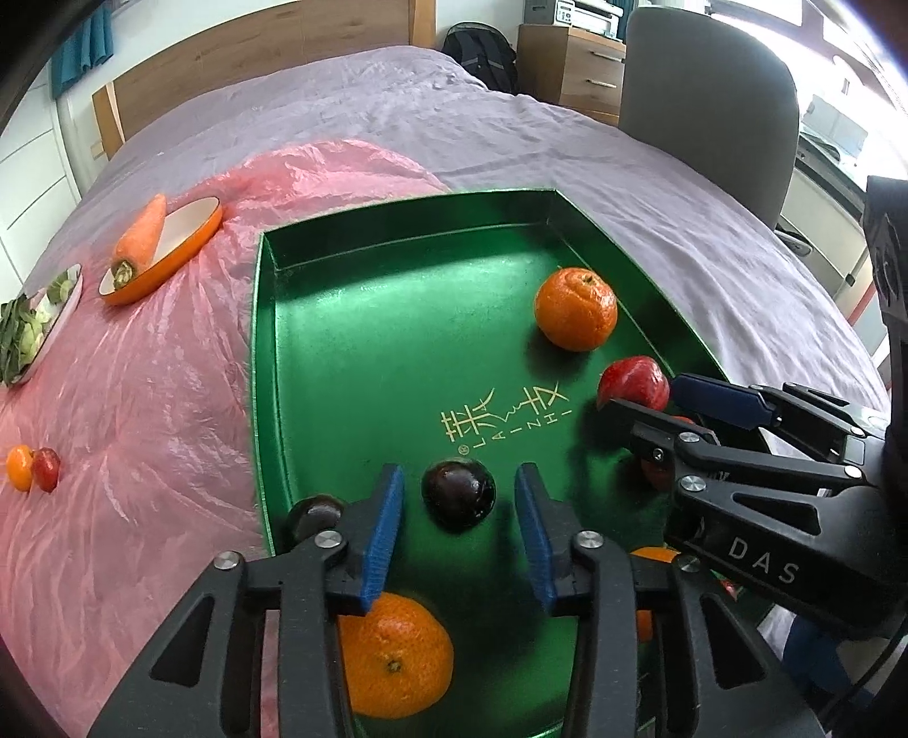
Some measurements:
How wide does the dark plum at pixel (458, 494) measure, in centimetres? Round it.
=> Approx. 3 centimetres.
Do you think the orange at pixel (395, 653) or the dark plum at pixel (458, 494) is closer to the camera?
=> The orange.
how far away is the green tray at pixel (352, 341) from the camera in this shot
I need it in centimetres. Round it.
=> Approx. 18 centimetres.
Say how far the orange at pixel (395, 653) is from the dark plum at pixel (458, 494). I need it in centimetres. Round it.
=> Approx. 6 centimetres.
